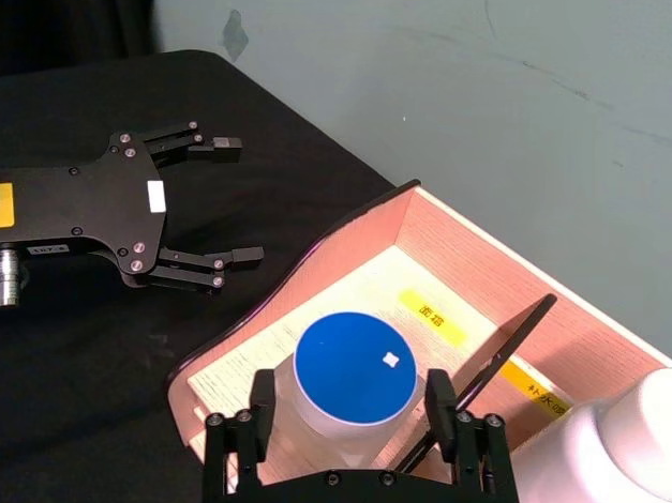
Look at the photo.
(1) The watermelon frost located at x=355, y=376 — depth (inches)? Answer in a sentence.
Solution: The depth is 7 inches.
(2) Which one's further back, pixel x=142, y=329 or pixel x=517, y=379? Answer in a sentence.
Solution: Pixel x=142, y=329 sits farther back.
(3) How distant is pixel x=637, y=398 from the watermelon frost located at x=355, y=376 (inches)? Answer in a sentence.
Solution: The distance is about 4 inches.
